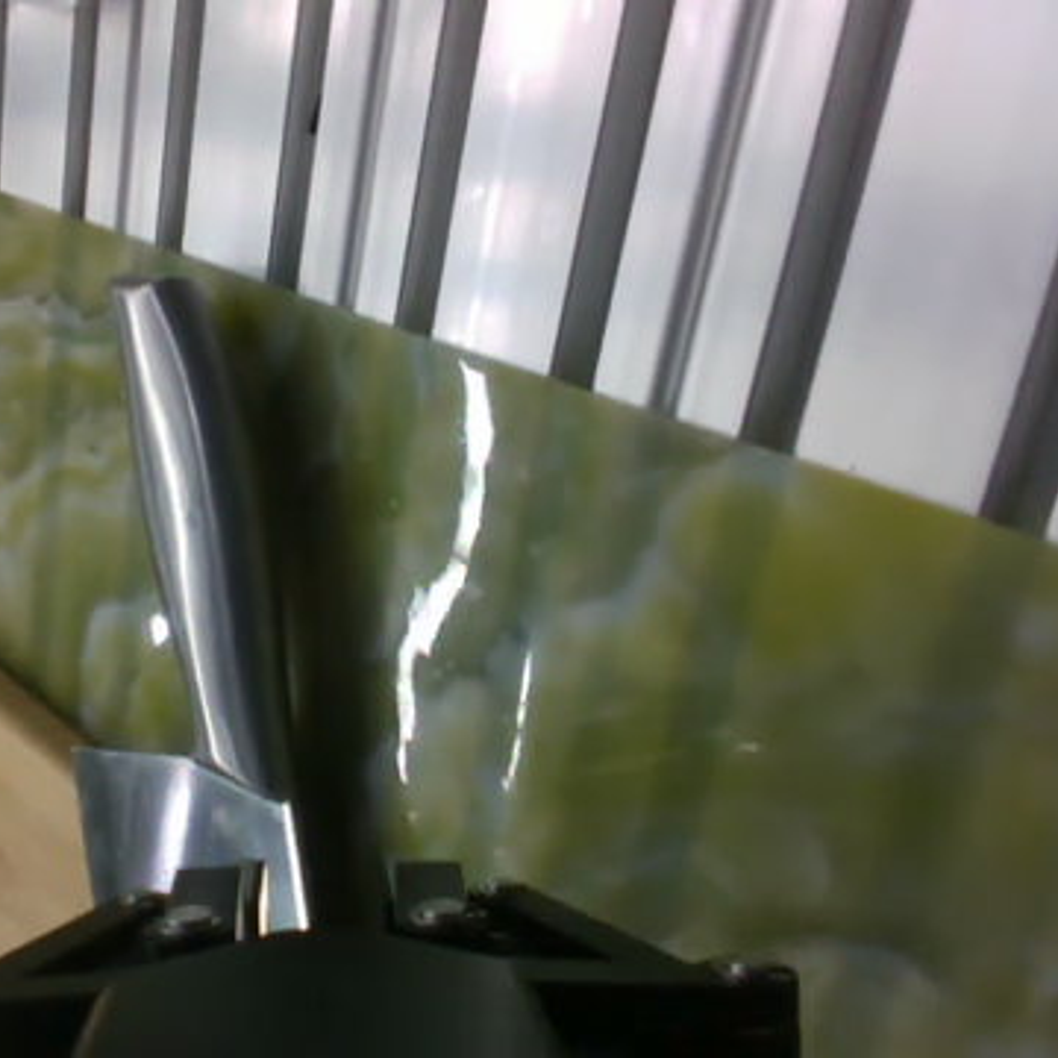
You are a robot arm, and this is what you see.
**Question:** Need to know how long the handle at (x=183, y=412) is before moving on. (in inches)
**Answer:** 4.4 inches

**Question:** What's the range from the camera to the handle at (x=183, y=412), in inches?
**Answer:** 11.3 inches

